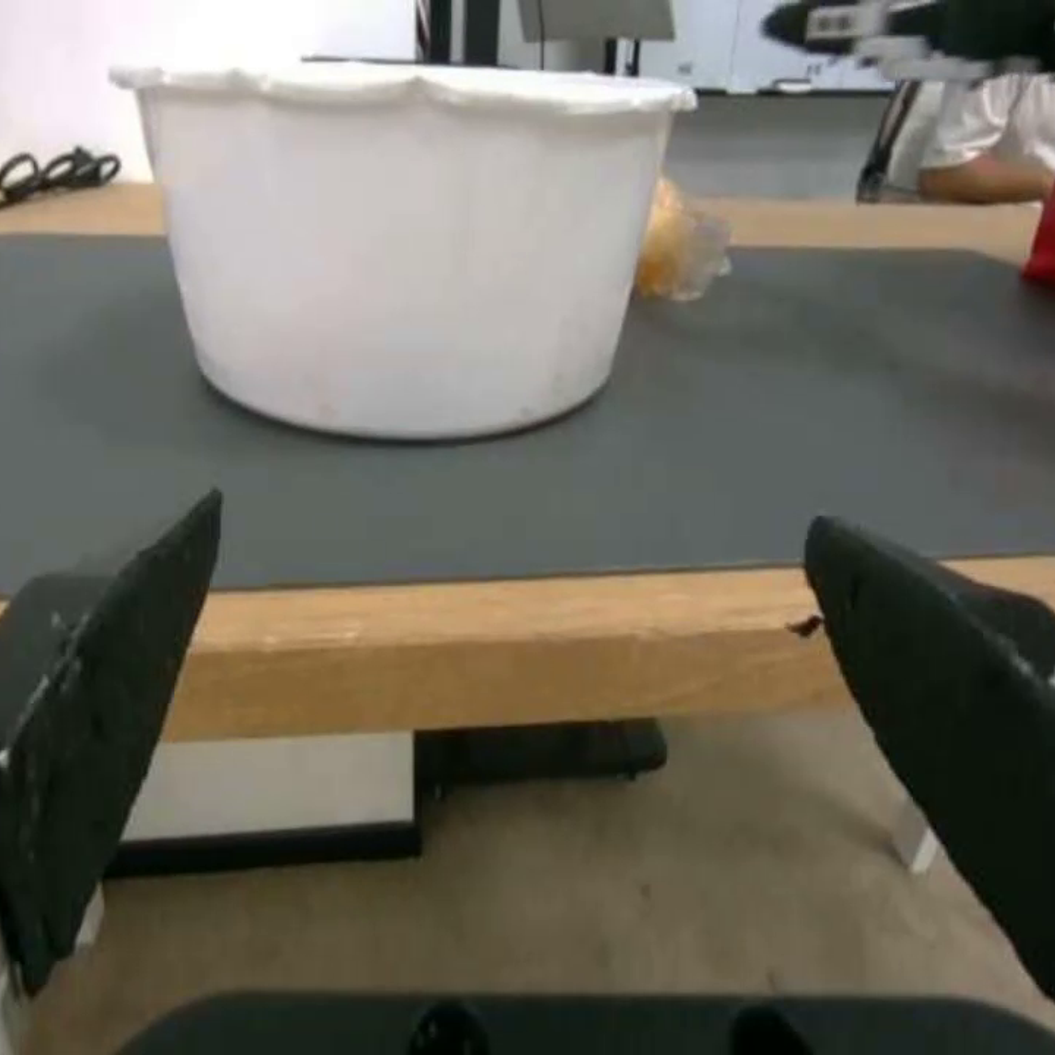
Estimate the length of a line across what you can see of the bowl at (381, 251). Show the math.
True span ≈ 18.4 cm
Opposite edges: (169, 242), (637, 262)
Span in pixels = √((637 - 169)² + (262 - 242)²) = 468 px
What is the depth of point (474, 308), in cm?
25.9
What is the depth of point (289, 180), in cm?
22.9
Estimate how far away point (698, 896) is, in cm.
111.1
